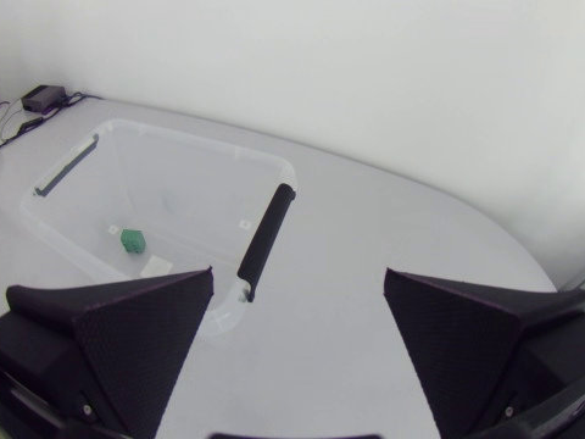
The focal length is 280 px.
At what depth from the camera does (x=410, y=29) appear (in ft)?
1.249

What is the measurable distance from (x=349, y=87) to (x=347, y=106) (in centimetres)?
4.4

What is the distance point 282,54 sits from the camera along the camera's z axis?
1.610 feet

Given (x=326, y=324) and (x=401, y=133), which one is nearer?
(x=326, y=324)

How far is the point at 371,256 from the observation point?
441 millimetres

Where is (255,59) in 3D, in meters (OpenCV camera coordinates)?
(-0.082, -0.337, 0.513)

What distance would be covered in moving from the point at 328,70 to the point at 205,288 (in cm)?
51.8

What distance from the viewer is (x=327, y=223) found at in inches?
18.71

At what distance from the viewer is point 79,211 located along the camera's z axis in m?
0.300

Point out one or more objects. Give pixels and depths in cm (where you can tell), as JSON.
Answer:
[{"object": "black handle", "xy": [266, 232], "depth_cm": 22.0}, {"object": "green brick", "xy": [133, 240], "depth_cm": 36.1}, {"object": "clear container", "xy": [173, 133]}]

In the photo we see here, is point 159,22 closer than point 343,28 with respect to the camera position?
No

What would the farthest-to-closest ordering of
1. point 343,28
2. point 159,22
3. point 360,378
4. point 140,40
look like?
point 140,40, point 159,22, point 343,28, point 360,378

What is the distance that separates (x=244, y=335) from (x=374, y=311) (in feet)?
0.611

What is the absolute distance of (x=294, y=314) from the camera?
36.2 cm

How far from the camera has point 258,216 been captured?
13.33 inches

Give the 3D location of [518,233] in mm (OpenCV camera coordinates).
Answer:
(651, 51, 606)

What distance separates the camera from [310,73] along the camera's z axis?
0.506 meters

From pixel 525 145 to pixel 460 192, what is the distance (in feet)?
0.685
